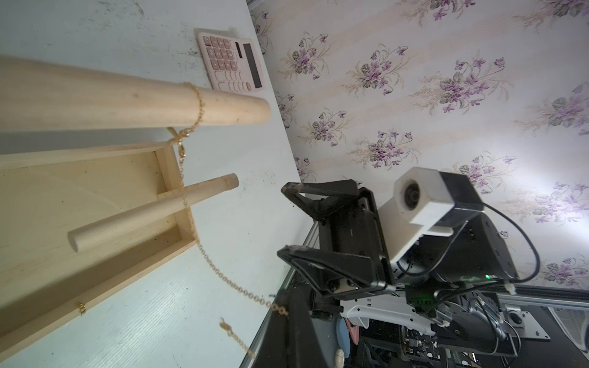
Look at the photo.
Prompt: Is the round top bar at (x=128, y=102) less than 5 centimeters out from the lens? Yes or no?
Response: No

Prompt: Camera distance of the spot at (x=232, y=24), in centimetres?
Response: 51.9 centimeters

Prompt: The spot at (x=484, y=339) is how far from the camera, in centimetres?
Response: 34.9 centimeters

Prompt: What's the 3D distance the spot at (x=194, y=192) to the round top bar at (x=128, y=102), in centimetres?
Response: 14.1 centimeters

Prompt: Range to the spot at (x=489, y=348), in centimetres?
Response: 34.4 centimeters

Prompt: Say the depth of the spot at (x=368, y=150). [centimetres]
Response: 67.8 centimeters

